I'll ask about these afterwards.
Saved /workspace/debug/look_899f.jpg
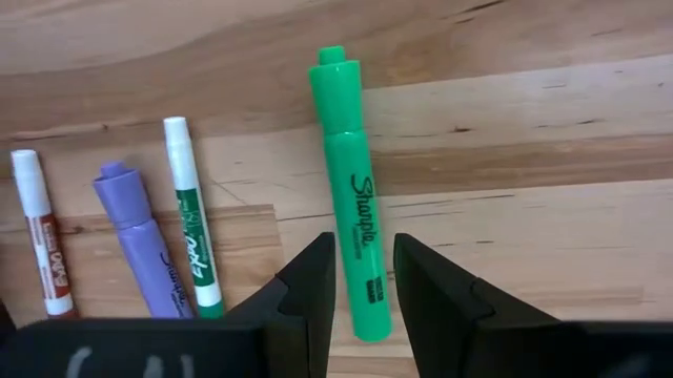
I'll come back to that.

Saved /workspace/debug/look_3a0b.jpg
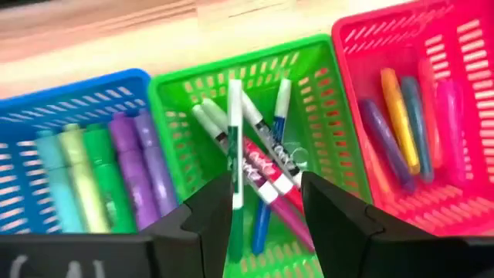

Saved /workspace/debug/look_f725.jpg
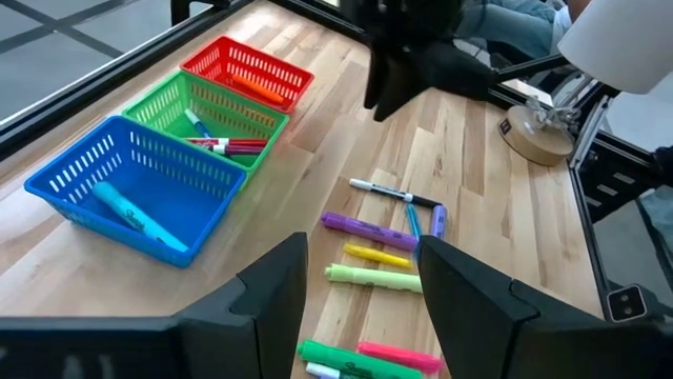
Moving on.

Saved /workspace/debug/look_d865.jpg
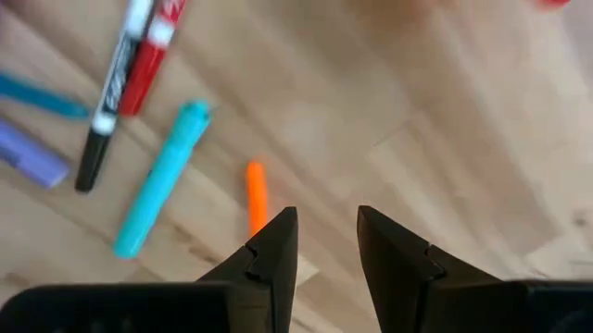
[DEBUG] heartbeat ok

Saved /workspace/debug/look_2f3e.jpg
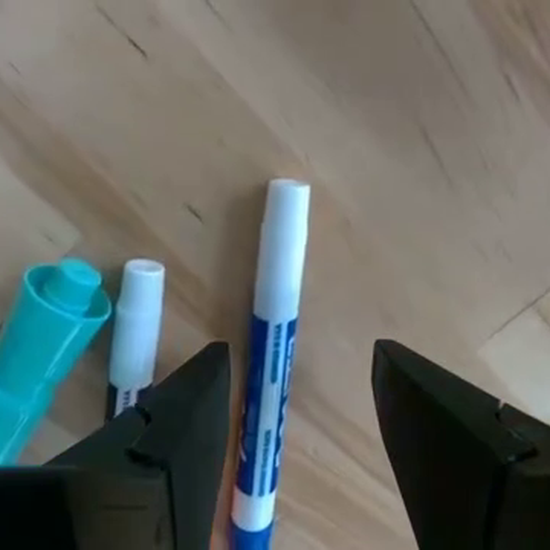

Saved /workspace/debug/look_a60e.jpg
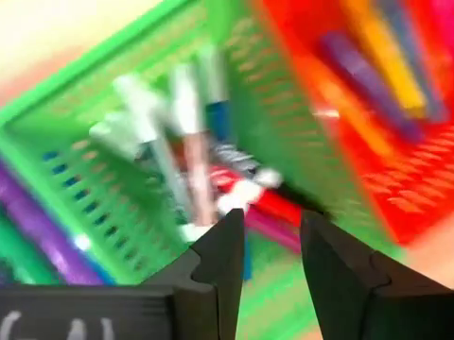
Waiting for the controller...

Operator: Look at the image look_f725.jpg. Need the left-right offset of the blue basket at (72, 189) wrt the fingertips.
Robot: left by 0.267 meters
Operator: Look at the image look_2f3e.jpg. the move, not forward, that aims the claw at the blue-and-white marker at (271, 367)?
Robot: left by 0.008 meters and down by 0.002 meters
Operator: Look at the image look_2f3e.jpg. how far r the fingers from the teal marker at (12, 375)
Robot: 0.062 meters
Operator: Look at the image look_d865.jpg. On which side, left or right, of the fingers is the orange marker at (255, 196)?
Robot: left
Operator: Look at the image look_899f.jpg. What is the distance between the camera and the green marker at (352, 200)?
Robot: 0.127 meters
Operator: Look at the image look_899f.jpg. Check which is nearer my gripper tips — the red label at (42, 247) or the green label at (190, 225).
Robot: the green label
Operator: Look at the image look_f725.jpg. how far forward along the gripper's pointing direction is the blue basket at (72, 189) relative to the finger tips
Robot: 0.209 meters
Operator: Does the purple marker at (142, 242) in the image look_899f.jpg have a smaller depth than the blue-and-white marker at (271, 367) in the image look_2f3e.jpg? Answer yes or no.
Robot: no
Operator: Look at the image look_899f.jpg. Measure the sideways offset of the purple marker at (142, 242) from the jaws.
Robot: left by 0.098 meters
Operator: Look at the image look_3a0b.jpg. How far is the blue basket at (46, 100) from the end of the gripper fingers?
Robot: 0.132 meters
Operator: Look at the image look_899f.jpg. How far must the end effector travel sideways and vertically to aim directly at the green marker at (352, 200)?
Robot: left by 0.005 meters and up by 0.009 meters
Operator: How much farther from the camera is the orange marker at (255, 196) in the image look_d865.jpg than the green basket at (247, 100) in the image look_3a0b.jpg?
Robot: 0.035 meters
